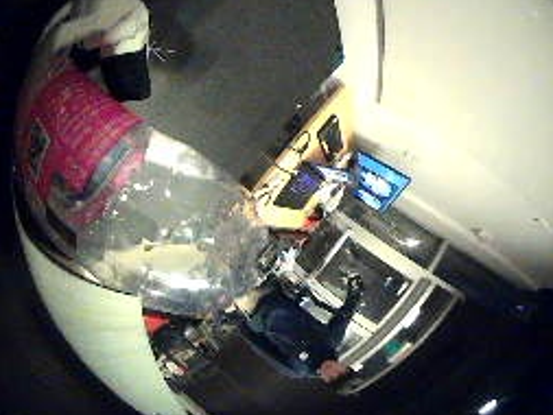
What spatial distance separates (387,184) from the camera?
0.905 m

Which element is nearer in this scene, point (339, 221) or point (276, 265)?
point (276, 265)

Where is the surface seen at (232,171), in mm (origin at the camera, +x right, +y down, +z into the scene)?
(-122, -94, 449)

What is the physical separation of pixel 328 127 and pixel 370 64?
0.314 metres

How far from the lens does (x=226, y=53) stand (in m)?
0.232

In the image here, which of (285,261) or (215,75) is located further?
(285,261)

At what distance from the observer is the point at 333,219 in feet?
6.575

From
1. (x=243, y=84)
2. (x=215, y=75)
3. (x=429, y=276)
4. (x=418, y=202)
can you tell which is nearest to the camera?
(x=215, y=75)

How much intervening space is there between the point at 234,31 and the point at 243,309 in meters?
1.432

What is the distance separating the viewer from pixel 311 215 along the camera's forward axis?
123.2cm

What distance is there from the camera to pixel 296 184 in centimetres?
77.6

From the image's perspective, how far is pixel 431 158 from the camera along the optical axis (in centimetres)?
58.4

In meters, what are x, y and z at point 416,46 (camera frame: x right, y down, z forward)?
(0.390, -0.438, 0.211)

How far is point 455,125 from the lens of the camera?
0.331m

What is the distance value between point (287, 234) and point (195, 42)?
1015 mm

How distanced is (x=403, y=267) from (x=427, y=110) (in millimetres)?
1863

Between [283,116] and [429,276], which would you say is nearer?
[283,116]

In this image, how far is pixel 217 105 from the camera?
0.303m

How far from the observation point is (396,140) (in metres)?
0.682

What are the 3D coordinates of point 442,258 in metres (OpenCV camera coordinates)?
(2.199, 0.900, 1.601)

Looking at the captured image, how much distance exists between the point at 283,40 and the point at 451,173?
0.971m

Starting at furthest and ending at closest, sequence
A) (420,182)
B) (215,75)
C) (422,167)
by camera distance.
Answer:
(420,182)
(422,167)
(215,75)

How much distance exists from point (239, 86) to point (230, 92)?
2.5 cm
